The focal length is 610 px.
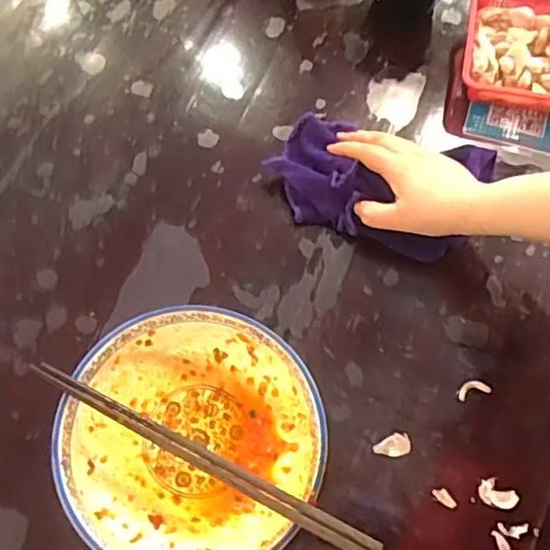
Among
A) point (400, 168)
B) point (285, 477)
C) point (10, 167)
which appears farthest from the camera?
point (10, 167)

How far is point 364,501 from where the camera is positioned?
49.1cm

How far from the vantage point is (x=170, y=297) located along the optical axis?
0.55m

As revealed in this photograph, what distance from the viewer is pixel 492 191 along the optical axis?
19.63 inches

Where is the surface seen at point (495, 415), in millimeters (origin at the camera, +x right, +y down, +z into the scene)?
(183, 116, 513)

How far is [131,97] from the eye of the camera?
2.018 ft

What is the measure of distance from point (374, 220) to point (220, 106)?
207mm

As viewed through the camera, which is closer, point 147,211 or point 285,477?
point 285,477

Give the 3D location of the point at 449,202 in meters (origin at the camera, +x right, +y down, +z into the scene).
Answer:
(0.143, -0.060, 0.507)

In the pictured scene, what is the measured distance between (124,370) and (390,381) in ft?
0.73

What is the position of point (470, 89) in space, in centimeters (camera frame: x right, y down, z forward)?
(19.0, -18.0, 60.0)

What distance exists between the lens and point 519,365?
53.3 centimetres

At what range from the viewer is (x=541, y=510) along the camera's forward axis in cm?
48.7

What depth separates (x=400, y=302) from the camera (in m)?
0.55

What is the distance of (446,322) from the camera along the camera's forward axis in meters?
0.54

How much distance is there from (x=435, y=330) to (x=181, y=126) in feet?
1.03

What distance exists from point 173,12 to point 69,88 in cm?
13.7

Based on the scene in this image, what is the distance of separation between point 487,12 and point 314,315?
0.36 meters

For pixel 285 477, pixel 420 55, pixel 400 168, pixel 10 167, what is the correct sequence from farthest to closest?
pixel 420 55
pixel 10 167
pixel 400 168
pixel 285 477

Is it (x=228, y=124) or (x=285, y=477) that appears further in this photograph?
(x=228, y=124)

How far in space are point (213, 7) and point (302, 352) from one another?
390 millimetres

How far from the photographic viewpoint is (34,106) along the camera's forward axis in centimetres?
61.9

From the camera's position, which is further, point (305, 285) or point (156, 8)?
point (156, 8)
